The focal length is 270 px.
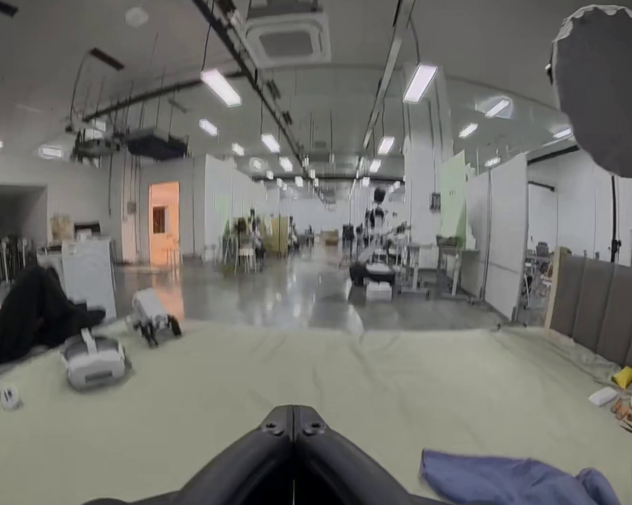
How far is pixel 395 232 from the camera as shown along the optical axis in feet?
13.239

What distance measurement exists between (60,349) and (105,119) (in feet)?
24.179

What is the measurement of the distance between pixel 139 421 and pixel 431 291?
4.148 metres

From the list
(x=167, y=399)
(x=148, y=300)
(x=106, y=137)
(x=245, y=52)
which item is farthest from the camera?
(x=106, y=137)

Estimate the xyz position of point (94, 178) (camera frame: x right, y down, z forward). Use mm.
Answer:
(-5752, -2197, 5553)

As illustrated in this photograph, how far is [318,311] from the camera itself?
300.6cm

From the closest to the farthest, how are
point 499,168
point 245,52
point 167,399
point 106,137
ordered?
point 167,399 < point 499,168 < point 245,52 < point 106,137

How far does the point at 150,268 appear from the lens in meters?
5.835

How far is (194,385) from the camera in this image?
569mm

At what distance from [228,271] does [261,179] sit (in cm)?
310.8

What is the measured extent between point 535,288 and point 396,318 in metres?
2.773

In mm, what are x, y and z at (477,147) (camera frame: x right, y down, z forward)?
(4448, -2990, 6466)

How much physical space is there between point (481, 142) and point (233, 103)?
20.777 ft

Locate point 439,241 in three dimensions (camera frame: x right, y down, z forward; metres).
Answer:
(1.767, -0.194, 3.696)

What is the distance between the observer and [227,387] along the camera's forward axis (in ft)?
1.892

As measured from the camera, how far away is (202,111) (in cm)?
636.5

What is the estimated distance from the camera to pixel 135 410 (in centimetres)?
43.0

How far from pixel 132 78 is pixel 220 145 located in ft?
10.572

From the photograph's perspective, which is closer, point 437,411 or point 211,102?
point 437,411

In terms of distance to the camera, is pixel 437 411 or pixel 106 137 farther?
pixel 106 137

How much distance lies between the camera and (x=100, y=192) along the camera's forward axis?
5767 mm

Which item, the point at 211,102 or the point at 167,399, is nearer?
the point at 167,399

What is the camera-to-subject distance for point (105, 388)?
48.1 centimetres
